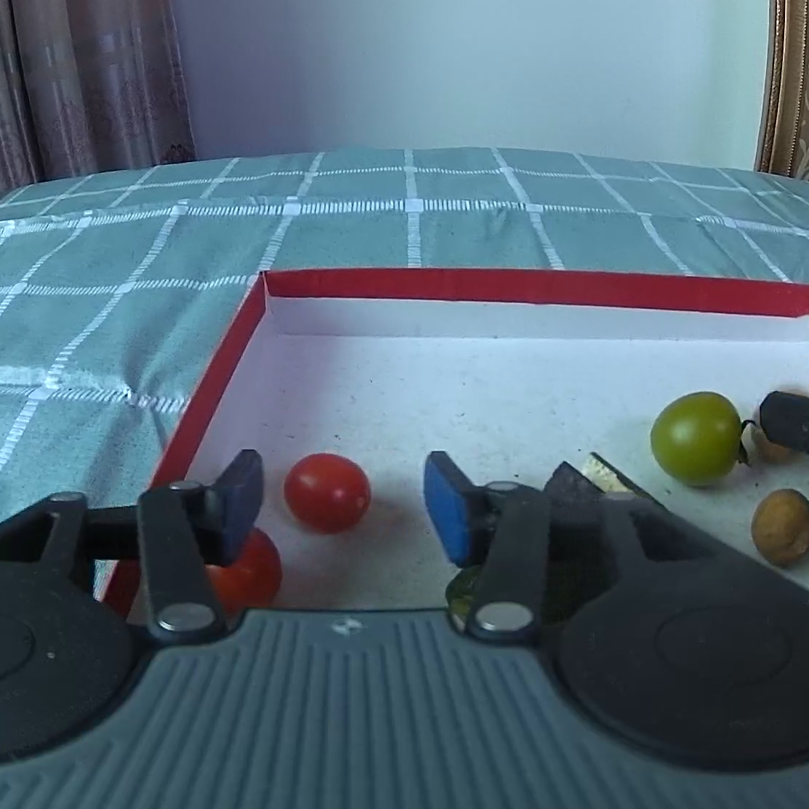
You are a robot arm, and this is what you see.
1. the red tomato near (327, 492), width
1.1 inches.
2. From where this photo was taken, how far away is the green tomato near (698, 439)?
6.1 inches.
